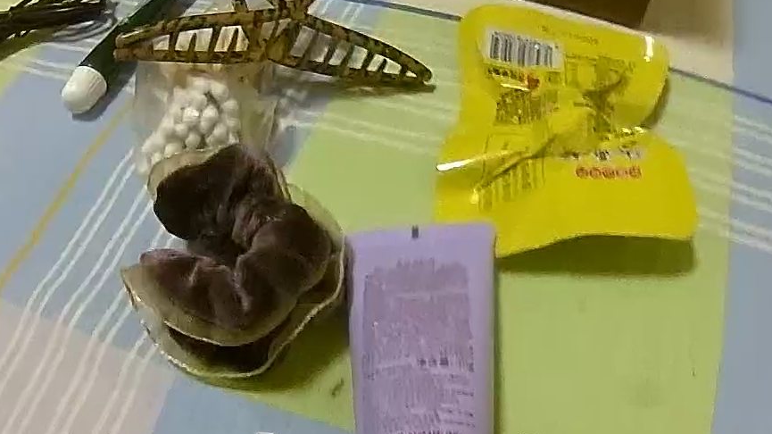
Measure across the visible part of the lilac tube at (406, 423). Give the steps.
Real size ~ 3.1 cm
Endpoints: (355, 425), (494, 422)
Size in pixels = sqrt((494 - 355)**2 + (425 - 422)**2) = 139 px
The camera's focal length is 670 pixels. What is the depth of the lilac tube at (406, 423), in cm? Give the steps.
Depth = focal length * real size / size in pixels = 670 * 3.1 / 139 = 14.9 cm
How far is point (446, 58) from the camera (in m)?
0.248
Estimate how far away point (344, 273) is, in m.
0.181
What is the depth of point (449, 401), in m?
0.144
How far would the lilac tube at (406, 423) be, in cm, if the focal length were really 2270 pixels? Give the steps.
Depth = focal length * real size / size in pixels = 2270 * 3.1 / 139 = 50.6 cm
